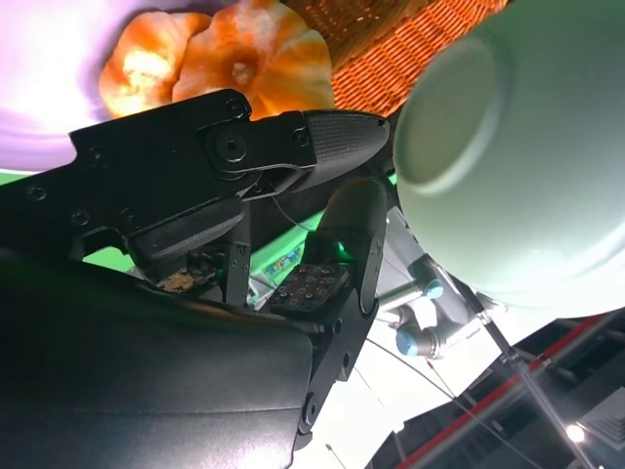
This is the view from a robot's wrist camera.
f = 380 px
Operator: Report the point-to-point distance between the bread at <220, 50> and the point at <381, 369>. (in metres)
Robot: I get 2.08 m.
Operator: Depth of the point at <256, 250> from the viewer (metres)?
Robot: Somewhere near 0.90 m.
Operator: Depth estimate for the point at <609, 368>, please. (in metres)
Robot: Somewhere near 3.23 m.
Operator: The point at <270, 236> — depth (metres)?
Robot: Roughly 0.91 m.
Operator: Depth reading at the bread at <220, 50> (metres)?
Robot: The depth is 0.26 m.
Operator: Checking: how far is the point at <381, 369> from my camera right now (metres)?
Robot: The depth is 2.09 m.
